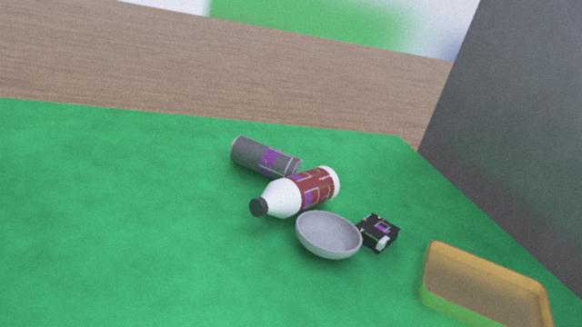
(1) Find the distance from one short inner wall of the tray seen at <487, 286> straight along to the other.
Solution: 18.5 cm
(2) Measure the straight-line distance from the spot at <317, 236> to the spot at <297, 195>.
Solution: 7.3 cm
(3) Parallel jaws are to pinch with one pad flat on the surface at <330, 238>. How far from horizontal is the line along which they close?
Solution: 88°
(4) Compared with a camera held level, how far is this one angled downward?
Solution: 26°
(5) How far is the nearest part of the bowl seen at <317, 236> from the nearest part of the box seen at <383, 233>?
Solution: 0.5 cm
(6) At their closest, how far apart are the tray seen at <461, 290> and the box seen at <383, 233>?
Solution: 5.1 cm
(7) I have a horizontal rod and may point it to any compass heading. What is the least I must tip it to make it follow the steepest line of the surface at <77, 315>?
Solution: 0°
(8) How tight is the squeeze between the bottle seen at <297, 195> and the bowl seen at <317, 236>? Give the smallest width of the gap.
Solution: 1.2 cm
